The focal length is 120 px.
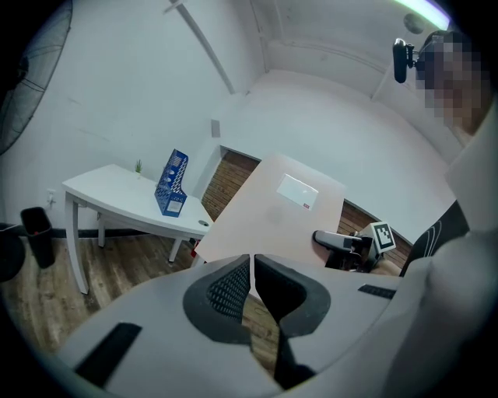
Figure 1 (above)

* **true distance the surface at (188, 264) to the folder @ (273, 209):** 1.377 m
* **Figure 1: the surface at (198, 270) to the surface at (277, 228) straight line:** 0.176 m
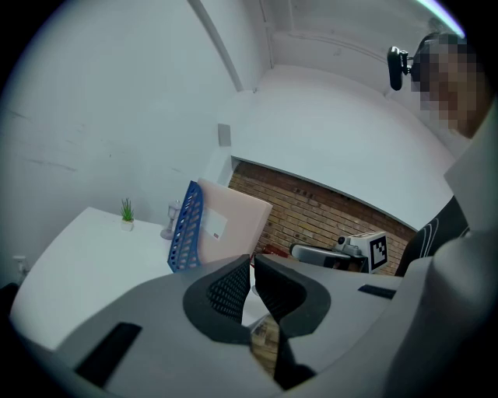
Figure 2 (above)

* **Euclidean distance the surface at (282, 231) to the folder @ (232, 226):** 0.919 m
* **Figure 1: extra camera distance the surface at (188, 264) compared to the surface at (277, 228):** 0.924 m
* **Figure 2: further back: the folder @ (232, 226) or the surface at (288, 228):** the surface at (288, 228)
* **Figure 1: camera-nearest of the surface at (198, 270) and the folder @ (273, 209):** the surface at (198, 270)
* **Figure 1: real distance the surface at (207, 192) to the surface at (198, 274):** 1.513 m
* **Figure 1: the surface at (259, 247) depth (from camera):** 0.211 m
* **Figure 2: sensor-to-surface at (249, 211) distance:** 0.234 m
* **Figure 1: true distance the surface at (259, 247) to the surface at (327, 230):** 0.148 m
